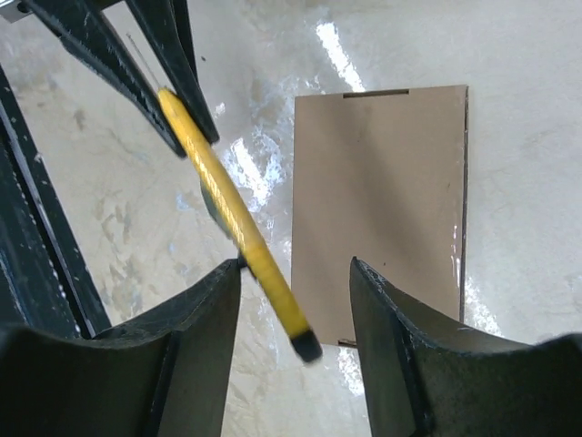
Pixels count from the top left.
<question>Give me the range from the camera to the point at (453, 320).
[A] 5.6 in
[B] 3.4 in
[C] 9.4 in</question>
<answer>B</answer>
<question>Give me the range from the camera to the point at (127, 268).
[A] 15.0 in
[B] 9.6 in</question>
<answer>A</answer>
<question>Give me the range from the camera to the point at (125, 127).
[A] 32.5 in
[B] 70.9 in
[C] 14.9 in
[D] 154.5 in</question>
<answer>C</answer>
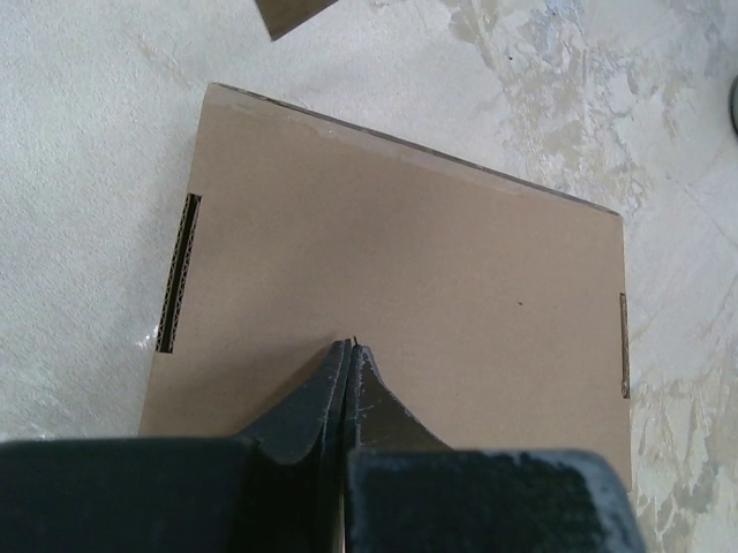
<question>Give me the range from the camera to the point at (647, 363).
[A] 5.1 in
[B] 10.4 in</question>
<answer>B</answer>
<question>Give me the range from the camera to the point at (563, 396).
[A] 3.8 in
[B] 7.6 in
[C] 1.9 in</question>
<answer>B</answer>
<question>Give me the range from the camera to the point at (34, 247).
[A] 5.9 in
[B] 3.4 in
[C] 10.3 in
[D] 17.9 in</question>
<answer>A</answer>
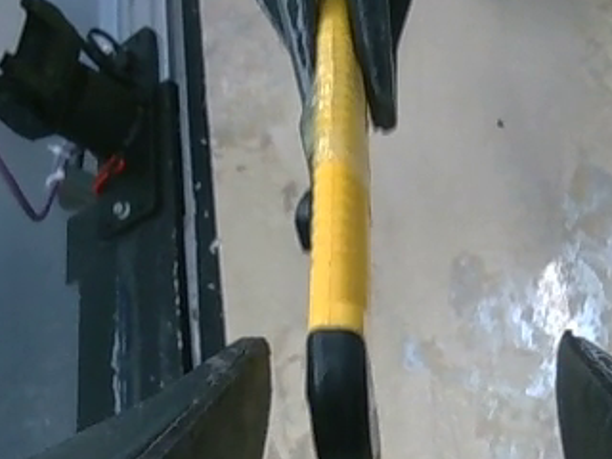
<question>Give me the range from the camera to the point at (333, 335).
[A] 18.8 in
[B] 4.8 in
[C] 2.4 in
[D] 9.5 in</question>
<answer>B</answer>
<question>Give me the range from the camera to the point at (505, 140).
[A] 8.4 in
[B] 16.8 in</question>
<answer>B</answer>
<question>Give me the range from the camera to the point at (94, 16).
[A] 31.7 in
[B] 63.0 in</question>
<answer>A</answer>
